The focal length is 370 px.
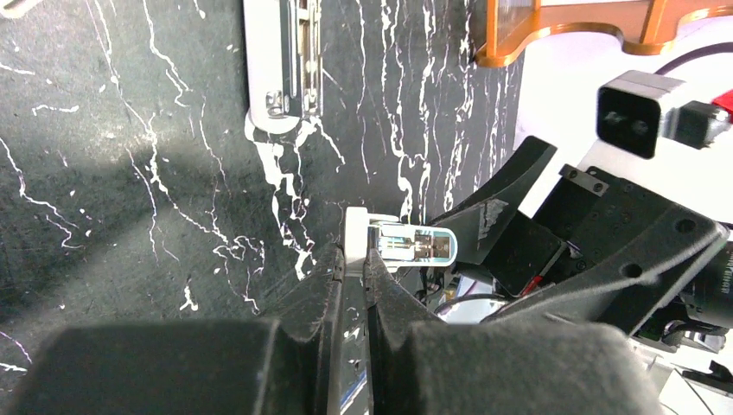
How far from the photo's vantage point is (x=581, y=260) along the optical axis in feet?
0.763

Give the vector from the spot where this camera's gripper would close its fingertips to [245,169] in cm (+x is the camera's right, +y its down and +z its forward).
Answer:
(-5.8, -4.0, 4.8)

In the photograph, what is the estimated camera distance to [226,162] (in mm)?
187

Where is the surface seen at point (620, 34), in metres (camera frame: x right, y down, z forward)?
(0.267, -0.182, 0.379)

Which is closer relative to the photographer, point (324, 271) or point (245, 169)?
point (324, 271)

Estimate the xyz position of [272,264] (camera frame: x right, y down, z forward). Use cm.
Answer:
(-5.4, 3.3, 23.1)

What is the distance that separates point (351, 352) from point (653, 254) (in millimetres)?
246

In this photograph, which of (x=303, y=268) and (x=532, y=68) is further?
(x=532, y=68)

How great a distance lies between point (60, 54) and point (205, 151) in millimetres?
64

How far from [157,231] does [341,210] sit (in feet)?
0.446

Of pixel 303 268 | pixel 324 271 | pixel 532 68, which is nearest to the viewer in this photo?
pixel 324 271

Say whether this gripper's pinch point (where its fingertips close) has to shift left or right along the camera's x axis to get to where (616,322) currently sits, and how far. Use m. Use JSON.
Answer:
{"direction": "right", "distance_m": 0.140}

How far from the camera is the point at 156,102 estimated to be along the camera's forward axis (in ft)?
0.501

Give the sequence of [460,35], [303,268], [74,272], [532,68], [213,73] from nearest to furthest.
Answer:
[74,272] → [213,73] → [303,268] → [460,35] → [532,68]

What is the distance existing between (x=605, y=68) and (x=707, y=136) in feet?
1.444

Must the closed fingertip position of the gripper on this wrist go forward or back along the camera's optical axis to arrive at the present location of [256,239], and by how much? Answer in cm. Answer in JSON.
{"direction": "forward", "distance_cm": 6.6}

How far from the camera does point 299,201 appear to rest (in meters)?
0.238

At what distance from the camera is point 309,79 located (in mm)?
188

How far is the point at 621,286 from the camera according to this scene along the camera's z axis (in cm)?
18.0

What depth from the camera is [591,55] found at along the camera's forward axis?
0.560 metres

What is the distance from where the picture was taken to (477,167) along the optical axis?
20.45 inches

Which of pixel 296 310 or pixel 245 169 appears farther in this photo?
pixel 245 169

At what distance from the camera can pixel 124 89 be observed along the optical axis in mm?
142

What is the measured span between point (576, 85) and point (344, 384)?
1.851 ft

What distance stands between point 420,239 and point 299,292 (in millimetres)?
103

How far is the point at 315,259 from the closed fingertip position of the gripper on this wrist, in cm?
12.0

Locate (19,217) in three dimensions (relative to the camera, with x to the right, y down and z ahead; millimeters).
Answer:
(-115, 2, 125)
